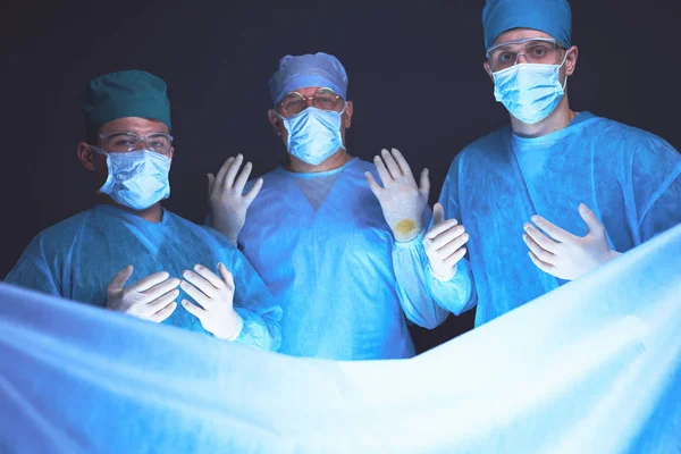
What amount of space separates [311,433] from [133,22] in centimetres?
216

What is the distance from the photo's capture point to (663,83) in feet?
9.00

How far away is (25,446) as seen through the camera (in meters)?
1.38

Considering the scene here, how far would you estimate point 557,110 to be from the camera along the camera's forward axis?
6.95 feet

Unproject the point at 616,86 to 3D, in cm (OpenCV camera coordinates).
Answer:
(102, -52, 278)

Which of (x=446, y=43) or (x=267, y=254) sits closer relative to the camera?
(x=267, y=254)

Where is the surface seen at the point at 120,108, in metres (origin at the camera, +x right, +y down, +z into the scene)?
(-0.61, -0.33, 2.10)

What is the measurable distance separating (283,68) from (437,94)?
75cm

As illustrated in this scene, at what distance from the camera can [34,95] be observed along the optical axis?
2.92 metres

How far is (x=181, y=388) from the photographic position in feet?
4.54

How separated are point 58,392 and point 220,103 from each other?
69.9 inches

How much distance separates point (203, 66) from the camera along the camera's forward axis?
3002 millimetres

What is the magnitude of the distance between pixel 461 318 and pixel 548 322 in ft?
4.68

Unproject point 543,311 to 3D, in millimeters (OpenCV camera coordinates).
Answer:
(387, 161, 1438)

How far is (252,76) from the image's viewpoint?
2.98 metres

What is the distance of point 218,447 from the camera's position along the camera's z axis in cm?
136

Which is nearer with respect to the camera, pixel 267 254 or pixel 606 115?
pixel 267 254

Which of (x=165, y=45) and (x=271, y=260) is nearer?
(x=271, y=260)

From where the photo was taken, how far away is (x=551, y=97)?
2.06m

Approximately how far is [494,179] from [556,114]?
0.25 m

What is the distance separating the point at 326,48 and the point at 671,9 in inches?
50.8
